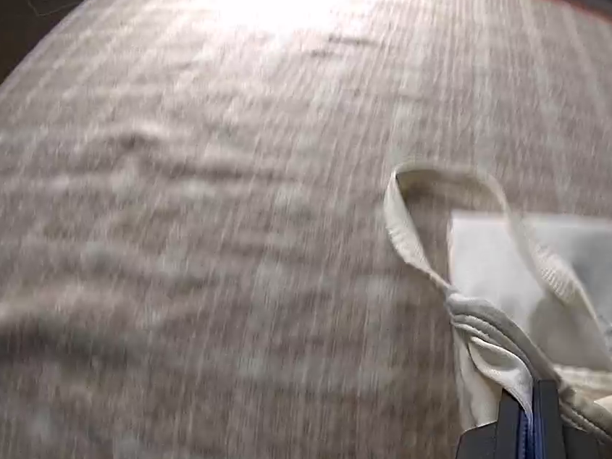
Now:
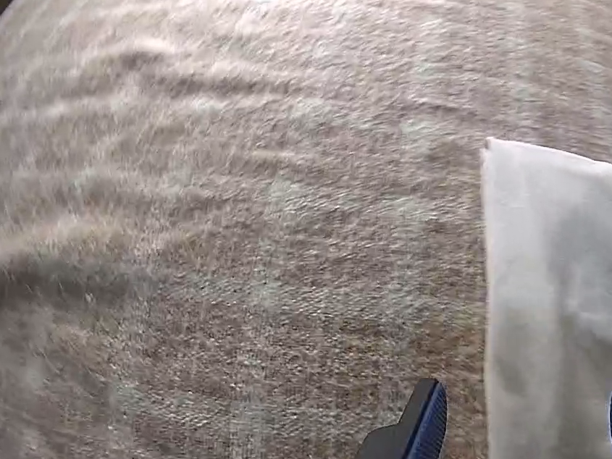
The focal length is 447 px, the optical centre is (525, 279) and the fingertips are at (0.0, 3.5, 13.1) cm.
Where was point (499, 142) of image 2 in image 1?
[466, 224]
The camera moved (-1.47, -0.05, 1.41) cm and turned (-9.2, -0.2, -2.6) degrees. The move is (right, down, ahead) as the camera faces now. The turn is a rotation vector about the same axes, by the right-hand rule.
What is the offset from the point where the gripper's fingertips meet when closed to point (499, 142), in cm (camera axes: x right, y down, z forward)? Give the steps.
Match in image 1: (466, 224)
Lens distortion: small
Corrected for the turn = (466, 224) rotated by (9.2, 0.2, 2.6) degrees = (470, 146)
Shift in x = 470 - 499 = -29 px
Pixels from centre = 470 - 525 = -55 px
Depth = (focal length * move right - pixels from centre * move ahead) / shift = (447 * (-1.47) - (-55) * 1.41) / (-29) = (-657.09 - (-77.55)) / (-29) = -579.54 / (-29) = 20.0 cm
Right of the camera ≈ -1.2 cm
Down from the camera ≈ -6.3 cm
From the fingertips = (right, down, depth) - fingertips = (-1.2, -6.3, 20.0) - (0.0, 3.5, 13.1) = (-1.2, -9.8, 6.9) cm
Between the fingers? no
